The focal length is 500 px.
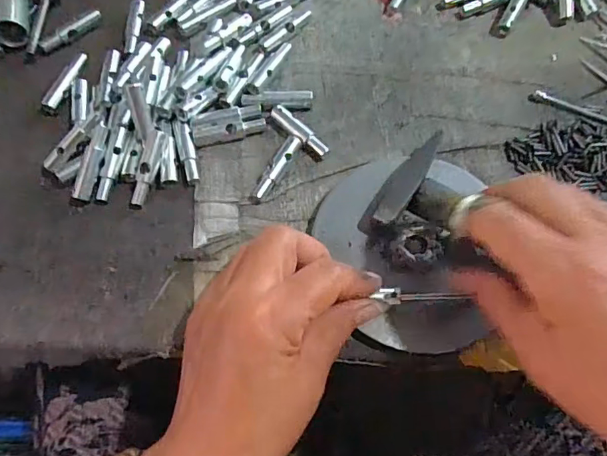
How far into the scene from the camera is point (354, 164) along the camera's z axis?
34.1 cm

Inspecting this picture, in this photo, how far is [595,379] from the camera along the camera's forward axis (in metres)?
0.209

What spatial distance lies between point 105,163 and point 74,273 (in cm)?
7.5

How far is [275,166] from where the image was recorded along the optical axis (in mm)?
333

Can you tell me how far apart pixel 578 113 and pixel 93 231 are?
1.141 ft

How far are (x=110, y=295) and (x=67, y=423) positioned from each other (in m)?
0.132

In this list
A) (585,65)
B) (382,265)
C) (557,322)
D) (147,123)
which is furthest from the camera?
(585,65)

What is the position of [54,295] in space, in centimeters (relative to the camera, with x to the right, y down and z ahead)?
(-15.4, 4.2, 30.8)

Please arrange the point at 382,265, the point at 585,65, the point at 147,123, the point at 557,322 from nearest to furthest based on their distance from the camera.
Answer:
the point at 557,322, the point at 382,265, the point at 147,123, the point at 585,65

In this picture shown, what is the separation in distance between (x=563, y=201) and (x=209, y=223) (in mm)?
206

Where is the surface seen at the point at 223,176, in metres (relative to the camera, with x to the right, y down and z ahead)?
(-0.054, -0.035, 0.339)

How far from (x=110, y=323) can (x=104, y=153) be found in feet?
0.367

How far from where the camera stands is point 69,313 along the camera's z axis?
303 millimetres

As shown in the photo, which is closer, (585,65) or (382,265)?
(382,265)

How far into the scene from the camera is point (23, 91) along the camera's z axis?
0.371 meters

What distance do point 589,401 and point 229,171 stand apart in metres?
0.243

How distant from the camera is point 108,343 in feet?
0.981

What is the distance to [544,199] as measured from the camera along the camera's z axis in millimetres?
223

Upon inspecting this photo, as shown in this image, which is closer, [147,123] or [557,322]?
[557,322]

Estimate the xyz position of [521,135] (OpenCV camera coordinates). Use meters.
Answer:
(0.153, -0.065, 0.348)

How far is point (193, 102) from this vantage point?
34.5 cm

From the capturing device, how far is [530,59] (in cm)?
38.3

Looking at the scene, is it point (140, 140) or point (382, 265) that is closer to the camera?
point (382, 265)
